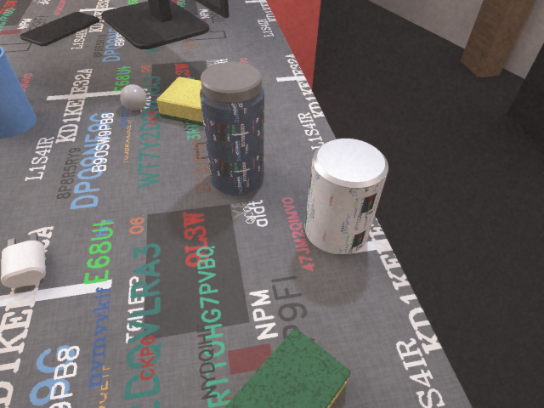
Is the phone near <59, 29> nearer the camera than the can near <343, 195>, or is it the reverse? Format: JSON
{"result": "can"}
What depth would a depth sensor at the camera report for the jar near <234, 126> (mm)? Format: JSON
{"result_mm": 421}
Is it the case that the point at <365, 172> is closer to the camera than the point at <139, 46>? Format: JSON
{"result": true}
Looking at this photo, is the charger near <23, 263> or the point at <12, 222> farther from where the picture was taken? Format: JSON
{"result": "point at <12, 222>"}
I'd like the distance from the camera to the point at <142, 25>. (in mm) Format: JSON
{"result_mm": 842}
